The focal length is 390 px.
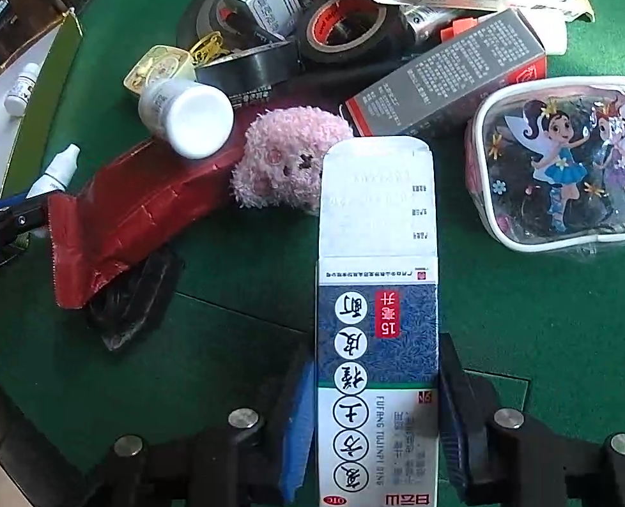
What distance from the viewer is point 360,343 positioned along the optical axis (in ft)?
0.345

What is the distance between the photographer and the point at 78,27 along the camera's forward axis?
370 mm

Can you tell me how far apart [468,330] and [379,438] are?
81 mm

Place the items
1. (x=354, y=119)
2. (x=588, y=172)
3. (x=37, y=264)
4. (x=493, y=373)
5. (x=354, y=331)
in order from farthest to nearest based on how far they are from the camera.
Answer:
(x=37, y=264) > (x=354, y=119) > (x=493, y=373) > (x=588, y=172) > (x=354, y=331)

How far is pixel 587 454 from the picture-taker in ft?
0.199

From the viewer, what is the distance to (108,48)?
367mm

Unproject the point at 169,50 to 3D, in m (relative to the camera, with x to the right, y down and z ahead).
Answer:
(-0.120, -0.158, 0.271)

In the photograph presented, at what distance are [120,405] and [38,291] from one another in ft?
0.463

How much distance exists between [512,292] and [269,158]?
4.66 inches

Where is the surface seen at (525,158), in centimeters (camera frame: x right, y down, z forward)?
(8.6, -3.9, 14.0)

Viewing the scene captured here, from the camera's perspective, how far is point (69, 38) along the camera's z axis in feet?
1.150

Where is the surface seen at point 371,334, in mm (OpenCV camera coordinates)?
(16, 22, 105)

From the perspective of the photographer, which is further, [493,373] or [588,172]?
[493,373]

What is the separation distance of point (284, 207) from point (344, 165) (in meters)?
0.095

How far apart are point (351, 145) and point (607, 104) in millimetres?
117

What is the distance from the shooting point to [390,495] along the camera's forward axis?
0.094 metres

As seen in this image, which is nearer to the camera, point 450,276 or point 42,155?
point 450,276

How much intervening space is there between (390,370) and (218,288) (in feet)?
0.425

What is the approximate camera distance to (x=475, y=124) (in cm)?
14.4

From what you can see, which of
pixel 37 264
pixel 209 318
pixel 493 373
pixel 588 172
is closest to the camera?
pixel 588 172

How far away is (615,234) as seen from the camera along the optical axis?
0.126m

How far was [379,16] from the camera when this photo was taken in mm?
189
